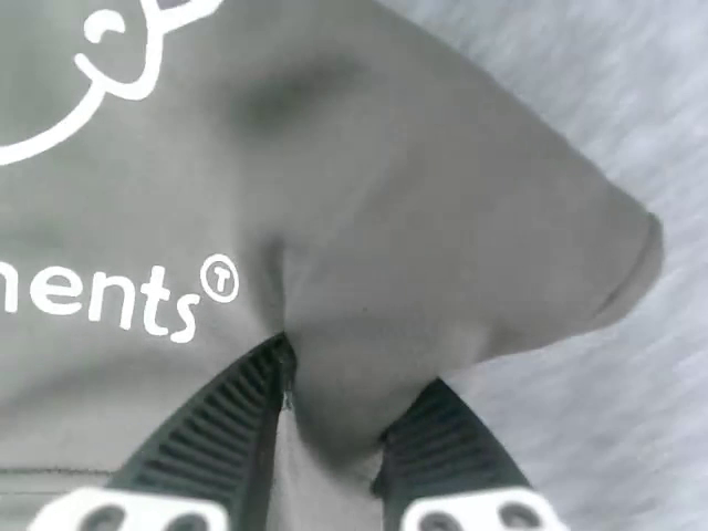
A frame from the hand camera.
### distance camera the crumpled black shirt at 365,188
12.1 centimeters

### Does the point at 612,268 sit beyond the 20 centimeters mark from the camera?
nope

### Depth to the point at 168,81, please.
11.8 centimeters

### Depth of the point at 547,278 from the viewer?
12.5 centimeters

### In this picture, how far from the camera is the point at 314,364?
12.2 centimeters

### Compute the norm of the vector from the point at 433,251 to the crumpled black shirt at 365,188.
2.3 centimeters

